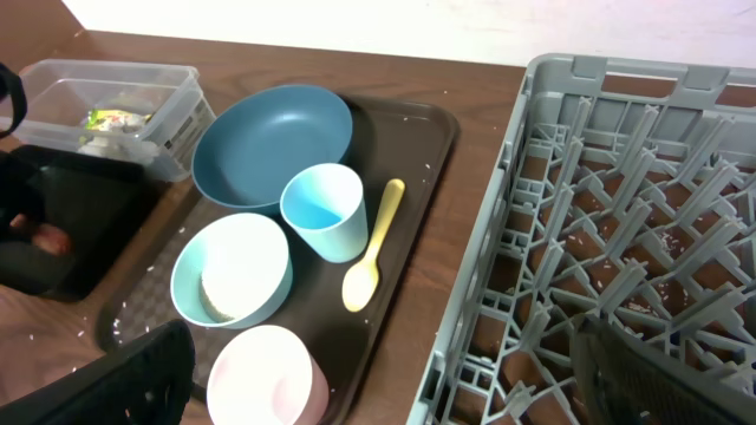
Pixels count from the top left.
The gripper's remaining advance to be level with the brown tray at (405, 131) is 16.6 inches.
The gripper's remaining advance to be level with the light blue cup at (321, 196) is 11.3 inches.
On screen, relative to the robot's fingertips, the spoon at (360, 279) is higher.
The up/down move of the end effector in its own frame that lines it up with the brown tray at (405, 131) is 1.6 inches down.
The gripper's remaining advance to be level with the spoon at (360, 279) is 9.7 inches.
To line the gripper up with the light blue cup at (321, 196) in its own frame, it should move 2.2 inches left and 3.0 inches down.
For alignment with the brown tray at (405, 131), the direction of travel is right.
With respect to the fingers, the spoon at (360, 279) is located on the left.
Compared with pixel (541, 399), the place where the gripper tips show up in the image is higher.
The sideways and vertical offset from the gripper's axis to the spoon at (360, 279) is 0.6 inches left and 5.8 inches down.
